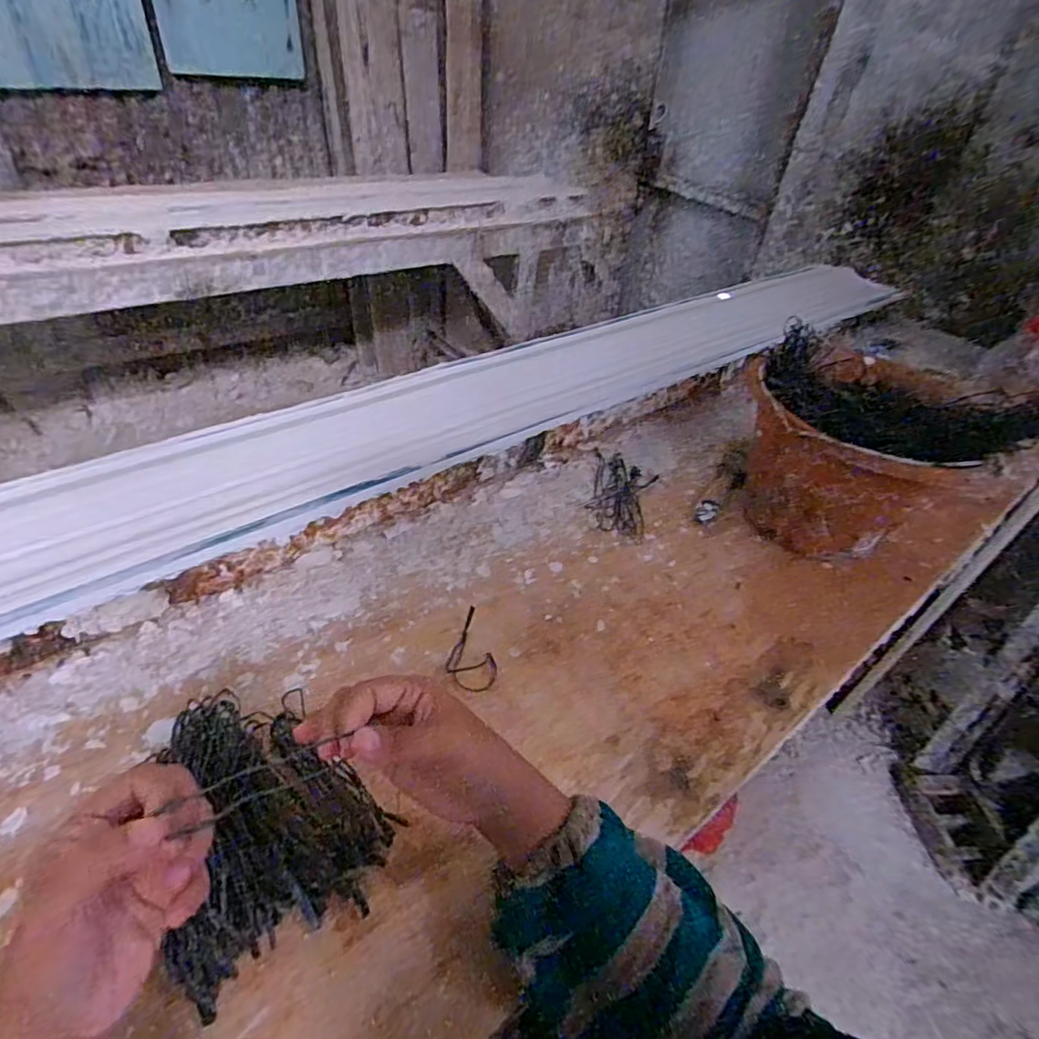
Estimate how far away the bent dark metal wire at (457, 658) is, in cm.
52.7
